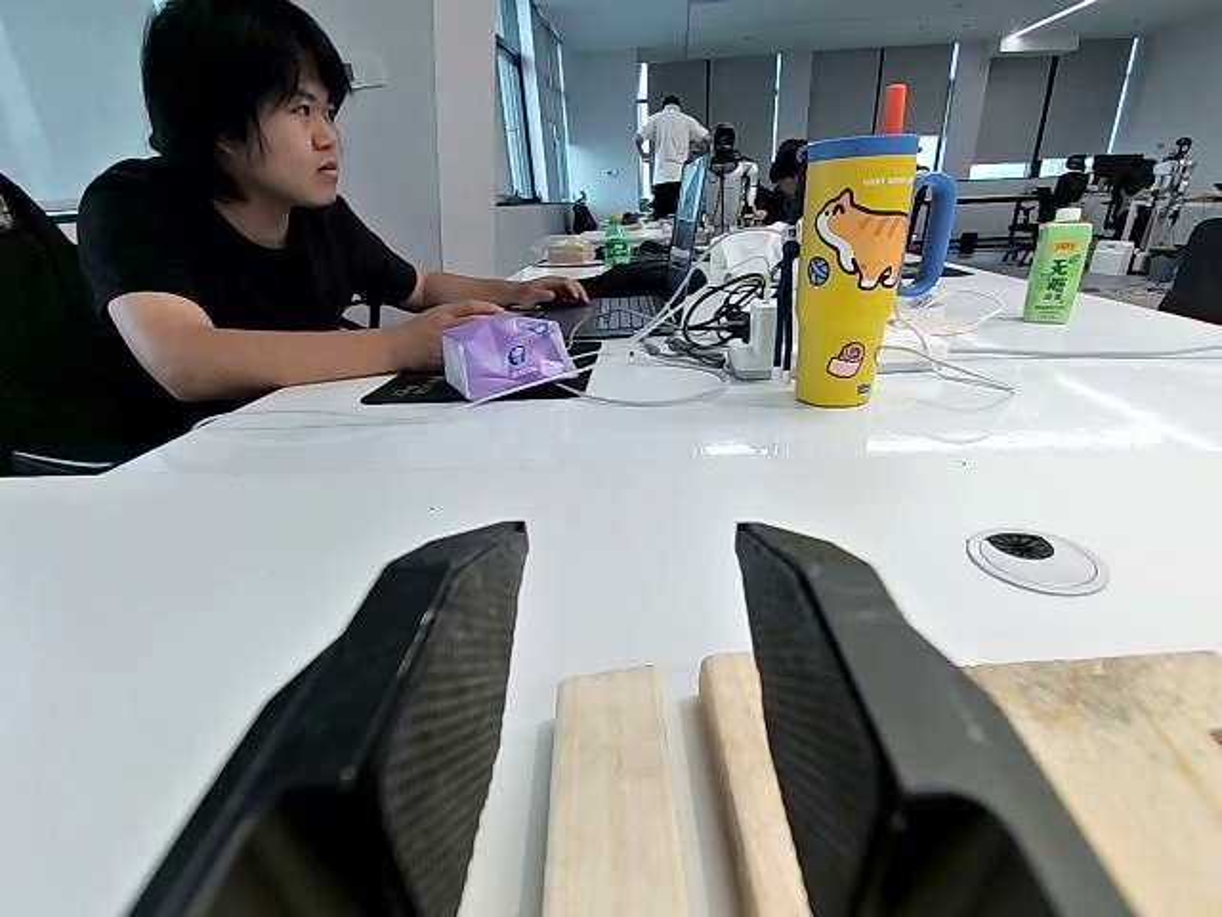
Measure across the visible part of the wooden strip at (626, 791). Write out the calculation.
Physical size ~ 3.4 cm
Endpoints: (550, 791), (673, 791)
Apparent size = 673 - 550 = 123 px
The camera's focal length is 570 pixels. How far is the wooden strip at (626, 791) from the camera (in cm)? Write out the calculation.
Distance from the camera = focal length * physical size / apparent size = 570 * 3.4 / 123 = 15.8 cm
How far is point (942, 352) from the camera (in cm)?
66.2
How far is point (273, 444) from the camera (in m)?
0.51
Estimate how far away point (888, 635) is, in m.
0.06
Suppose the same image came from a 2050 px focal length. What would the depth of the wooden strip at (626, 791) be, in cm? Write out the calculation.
Distance from the camera = focal length * physical size / apparent size = 2050 * 3.4 / 123 = 56.7 cm
